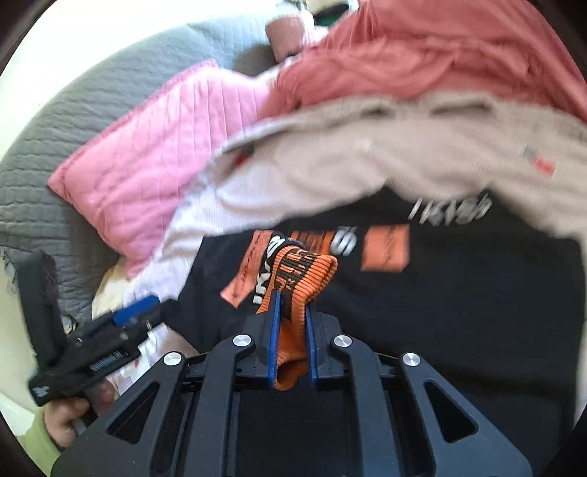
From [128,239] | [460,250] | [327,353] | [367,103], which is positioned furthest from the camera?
[128,239]

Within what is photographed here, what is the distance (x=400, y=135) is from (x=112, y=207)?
59.2 cm

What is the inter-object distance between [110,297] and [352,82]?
71.3 cm

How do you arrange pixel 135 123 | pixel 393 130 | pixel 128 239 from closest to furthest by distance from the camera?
pixel 393 130 < pixel 128 239 < pixel 135 123

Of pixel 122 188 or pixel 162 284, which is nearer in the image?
pixel 162 284

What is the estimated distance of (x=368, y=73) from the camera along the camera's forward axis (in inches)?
13.91

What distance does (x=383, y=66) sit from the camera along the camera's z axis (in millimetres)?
334

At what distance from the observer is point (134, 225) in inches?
15.78

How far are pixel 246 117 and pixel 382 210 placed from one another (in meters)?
0.482

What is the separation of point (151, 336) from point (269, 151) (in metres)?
0.389

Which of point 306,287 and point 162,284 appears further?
point 162,284

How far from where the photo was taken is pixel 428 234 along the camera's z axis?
0.193m

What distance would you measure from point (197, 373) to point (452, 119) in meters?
0.474

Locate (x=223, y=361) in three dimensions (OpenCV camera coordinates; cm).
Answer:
(-2.2, 4.0, 6.4)

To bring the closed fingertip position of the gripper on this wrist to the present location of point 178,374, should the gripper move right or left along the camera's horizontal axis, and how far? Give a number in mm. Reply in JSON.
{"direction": "left", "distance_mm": 38}

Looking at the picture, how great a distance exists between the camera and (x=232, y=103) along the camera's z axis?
52.7cm

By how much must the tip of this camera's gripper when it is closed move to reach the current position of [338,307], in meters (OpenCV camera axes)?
(0.037, 0.019, 0.050)

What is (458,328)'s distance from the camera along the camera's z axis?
0.131 m

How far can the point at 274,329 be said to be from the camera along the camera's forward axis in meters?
0.087

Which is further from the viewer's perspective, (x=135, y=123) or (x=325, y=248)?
(x=135, y=123)

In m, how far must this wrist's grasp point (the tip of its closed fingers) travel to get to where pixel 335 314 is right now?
0.064

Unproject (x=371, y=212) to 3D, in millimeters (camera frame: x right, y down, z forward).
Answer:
(89, -32, 238)

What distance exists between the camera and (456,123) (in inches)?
10.76

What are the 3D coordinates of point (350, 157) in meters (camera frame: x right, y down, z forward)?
(0.093, -0.130, 0.328)

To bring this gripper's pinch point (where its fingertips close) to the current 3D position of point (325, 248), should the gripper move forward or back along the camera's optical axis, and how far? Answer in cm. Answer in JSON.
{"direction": "forward", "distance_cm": 9.9}

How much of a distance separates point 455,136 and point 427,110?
0.099m

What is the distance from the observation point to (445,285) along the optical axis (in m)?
0.158
